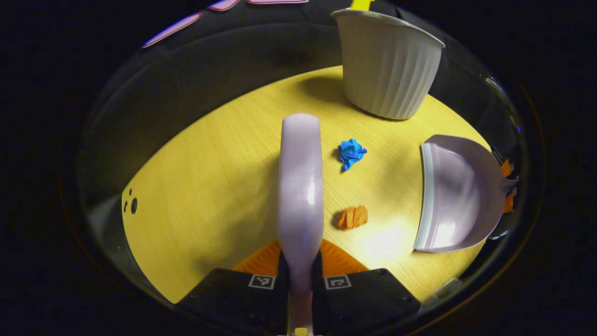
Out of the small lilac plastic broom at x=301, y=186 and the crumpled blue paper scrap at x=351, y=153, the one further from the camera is the crumpled blue paper scrap.
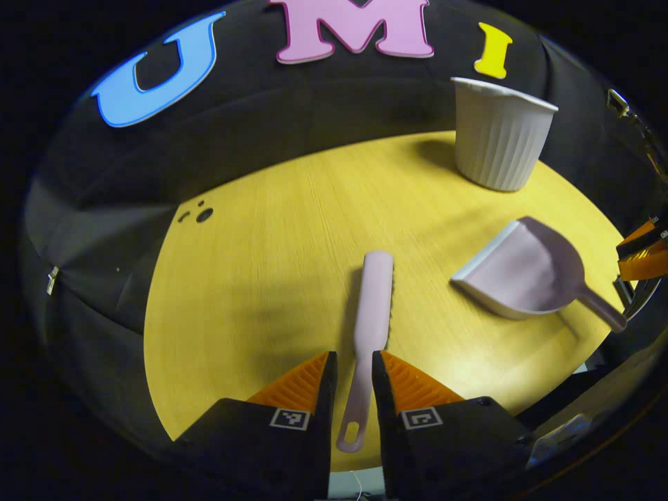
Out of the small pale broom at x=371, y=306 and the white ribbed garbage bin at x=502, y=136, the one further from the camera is the white ribbed garbage bin.
